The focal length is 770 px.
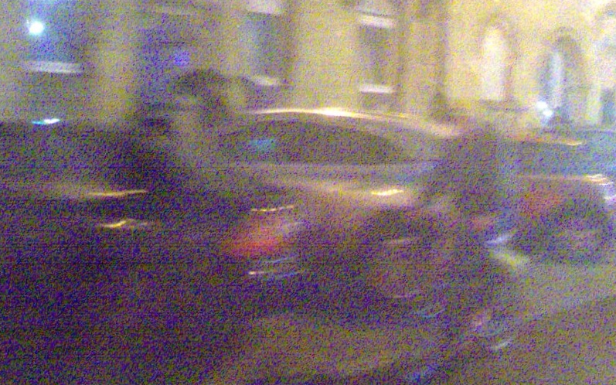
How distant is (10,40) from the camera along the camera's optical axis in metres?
10.0

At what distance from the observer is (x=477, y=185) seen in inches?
211

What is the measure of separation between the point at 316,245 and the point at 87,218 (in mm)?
2494

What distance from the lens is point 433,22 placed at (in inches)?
675

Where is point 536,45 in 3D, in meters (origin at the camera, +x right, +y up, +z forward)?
(5.74, 3.63, 20.39)

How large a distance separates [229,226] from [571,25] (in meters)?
19.1

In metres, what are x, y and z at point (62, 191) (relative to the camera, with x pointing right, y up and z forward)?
(-1.63, 0.00, 4.95)

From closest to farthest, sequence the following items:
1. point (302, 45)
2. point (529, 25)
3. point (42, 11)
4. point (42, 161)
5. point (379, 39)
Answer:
1. point (42, 161)
2. point (42, 11)
3. point (302, 45)
4. point (379, 39)
5. point (529, 25)

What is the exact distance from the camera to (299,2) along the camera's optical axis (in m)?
14.1

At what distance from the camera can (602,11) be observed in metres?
22.8

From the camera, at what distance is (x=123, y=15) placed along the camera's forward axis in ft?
37.0

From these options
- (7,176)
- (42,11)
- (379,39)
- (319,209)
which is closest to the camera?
(7,176)

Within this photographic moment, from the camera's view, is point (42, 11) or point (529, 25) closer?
point (42, 11)

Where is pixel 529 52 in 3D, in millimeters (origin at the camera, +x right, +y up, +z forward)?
(5533, 3456, 20232)

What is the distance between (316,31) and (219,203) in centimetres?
1012

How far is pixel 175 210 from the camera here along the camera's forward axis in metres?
4.69

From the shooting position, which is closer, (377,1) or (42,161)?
(42,161)

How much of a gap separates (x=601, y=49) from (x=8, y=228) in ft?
70.0

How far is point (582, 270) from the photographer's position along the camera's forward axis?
8808mm

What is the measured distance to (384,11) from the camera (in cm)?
1693

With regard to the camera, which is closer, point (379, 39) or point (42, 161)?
point (42, 161)

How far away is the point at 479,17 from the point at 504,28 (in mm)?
1455

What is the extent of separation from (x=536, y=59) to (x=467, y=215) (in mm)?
16070
